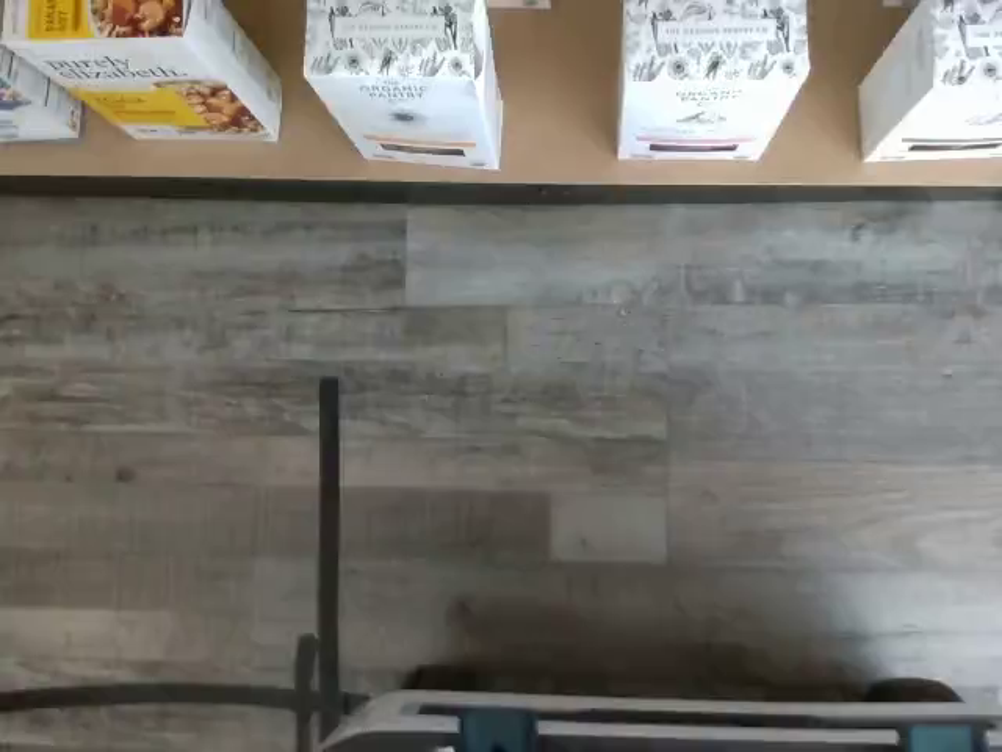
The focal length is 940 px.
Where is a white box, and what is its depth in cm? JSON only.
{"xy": [714, 69], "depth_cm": 62.9}
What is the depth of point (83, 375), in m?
0.91
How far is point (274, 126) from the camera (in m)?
0.82
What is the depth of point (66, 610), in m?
0.90
